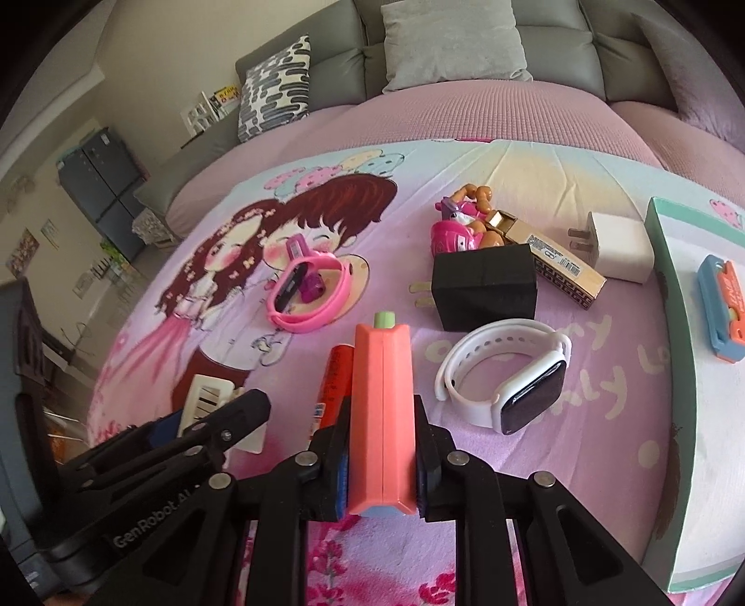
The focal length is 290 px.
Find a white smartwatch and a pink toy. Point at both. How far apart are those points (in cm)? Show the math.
White smartwatch: at (529, 392), depth: about 9.8 cm
Pink toy: at (381, 423), depth: about 8.6 cm
Difference across the image: about 5.8 cm
Depth difference = 9.8 - 8.6 = 1.2 cm
Distance = sqrt(difference across the image^2 + depth difference^2) = sqrt(5.8^2 + 1.2^2) = 5.9 cm
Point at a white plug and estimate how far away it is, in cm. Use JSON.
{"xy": [617, 243], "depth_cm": 11.9}
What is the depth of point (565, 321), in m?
0.133
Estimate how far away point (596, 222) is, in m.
0.130
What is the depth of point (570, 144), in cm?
24.7
